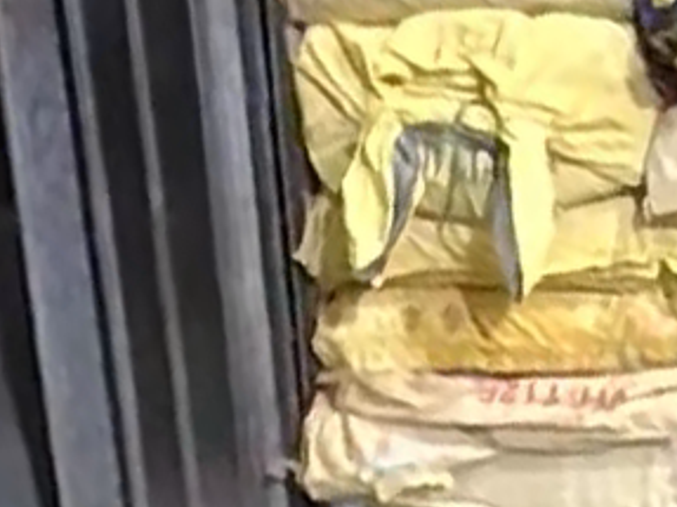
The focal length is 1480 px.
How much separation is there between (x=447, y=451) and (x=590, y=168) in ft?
1.145

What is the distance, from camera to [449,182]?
1559 millimetres

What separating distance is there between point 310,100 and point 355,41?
0.089 meters

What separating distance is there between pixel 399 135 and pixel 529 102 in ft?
0.466

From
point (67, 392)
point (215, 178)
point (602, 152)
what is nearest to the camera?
point (602, 152)

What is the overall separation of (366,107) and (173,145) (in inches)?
10.67

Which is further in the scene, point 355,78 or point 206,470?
point 206,470

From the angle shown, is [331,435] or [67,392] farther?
[67,392]

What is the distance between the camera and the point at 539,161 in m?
1.559

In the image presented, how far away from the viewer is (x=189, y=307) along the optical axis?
1.772m

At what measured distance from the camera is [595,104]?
59.88 inches

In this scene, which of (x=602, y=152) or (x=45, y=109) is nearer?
(x=602, y=152)

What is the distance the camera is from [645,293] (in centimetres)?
159.5

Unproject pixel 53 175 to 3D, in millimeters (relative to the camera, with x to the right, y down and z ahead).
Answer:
(-339, -93, 1791)

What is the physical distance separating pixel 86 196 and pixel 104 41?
0.201 meters

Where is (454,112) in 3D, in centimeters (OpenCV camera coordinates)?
(12.0, -14.7, 153.8)

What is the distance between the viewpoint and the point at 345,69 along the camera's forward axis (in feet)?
5.292

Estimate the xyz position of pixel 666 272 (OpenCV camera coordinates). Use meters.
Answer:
(0.348, 0.021, 1.563)

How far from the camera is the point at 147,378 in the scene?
1.819m

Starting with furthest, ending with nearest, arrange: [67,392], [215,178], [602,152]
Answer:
1. [67,392]
2. [215,178]
3. [602,152]

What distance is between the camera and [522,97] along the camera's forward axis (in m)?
1.556

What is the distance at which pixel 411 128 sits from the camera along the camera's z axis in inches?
61.14
